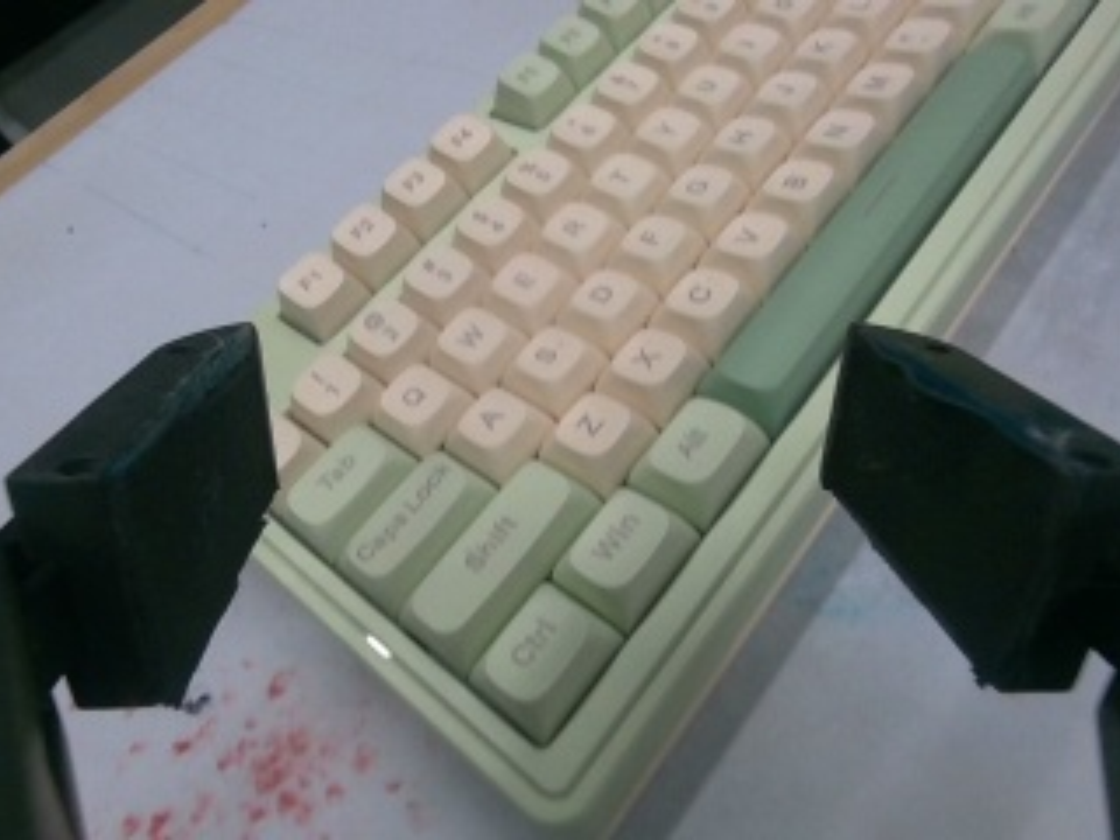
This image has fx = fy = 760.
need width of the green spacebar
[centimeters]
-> 1.7 cm
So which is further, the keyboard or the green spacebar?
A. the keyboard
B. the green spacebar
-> A
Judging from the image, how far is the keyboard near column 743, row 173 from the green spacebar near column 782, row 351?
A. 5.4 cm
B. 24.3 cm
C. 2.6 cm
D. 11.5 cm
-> A
